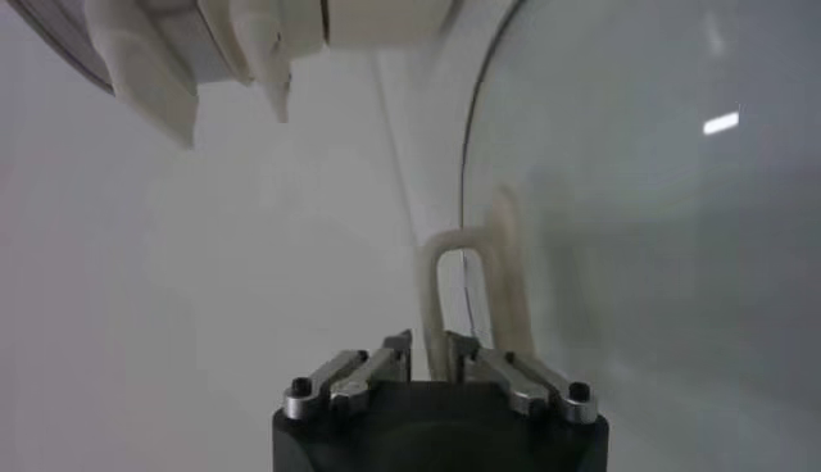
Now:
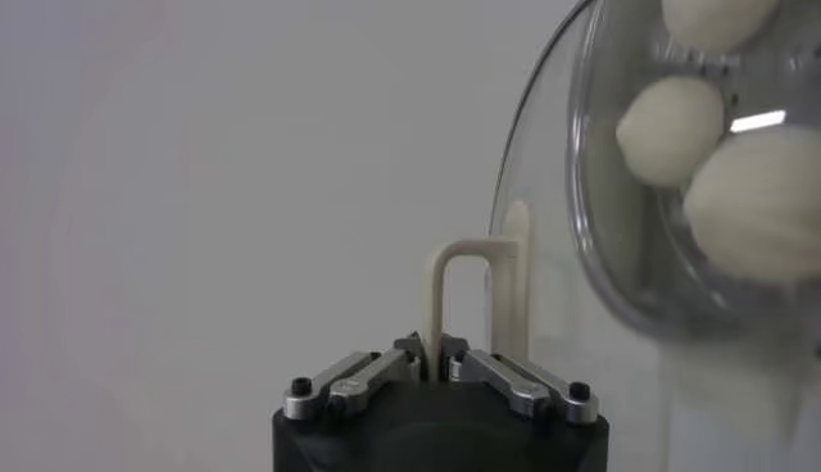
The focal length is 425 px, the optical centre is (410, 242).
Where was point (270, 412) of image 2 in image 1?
[40, 391]
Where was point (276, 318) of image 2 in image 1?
[16, 292]
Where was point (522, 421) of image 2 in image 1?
on the gripper
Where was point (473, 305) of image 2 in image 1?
[220, 219]
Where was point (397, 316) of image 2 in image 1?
[147, 251]
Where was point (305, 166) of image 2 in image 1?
out of view
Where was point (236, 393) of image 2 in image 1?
out of view
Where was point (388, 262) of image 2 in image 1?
[121, 201]
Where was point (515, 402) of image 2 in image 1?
on the gripper
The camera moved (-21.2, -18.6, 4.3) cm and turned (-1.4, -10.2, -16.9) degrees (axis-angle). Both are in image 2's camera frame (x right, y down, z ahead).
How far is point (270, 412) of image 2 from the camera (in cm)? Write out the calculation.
Same point in image 1: (40, 391)
Lens distortion: small
With the camera's turn undone = (40, 391) rotated by (1.4, 10.2, 16.9) degrees = (136, 273)
Parallax in y = 273 - 412 = -139 px
Pixels from centre = 273 - 242 = 31 px
Depth = (focal length · move down - pixels from centre · move ahead) / parallax = (425 · (-18.6) - 31 · 4.3) / (-139) = (-7905 - 133.3) / (-139) = -8038.3 / (-139) = 57.8 cm
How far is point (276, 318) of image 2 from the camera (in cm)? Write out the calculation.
Same point in image 1: (16, 292)
Lens distortion: small
With the camera's turn undone = (16, 292) rotated by (1.4, 10.2, 16.9) degrees = (140, 184)
Parallax in x = 140 - 276 = -136 px
Pixels from centre = 140 - 410 = -270 px
Depth = (focal length · move right - pixels from centre · move ahead) / parallax = (425 · (-21.2) - (-270) · 4.3) / (-136) = (-9010 - (-1161)) / (-136) = -7849 / (-136) = 57.7 cm
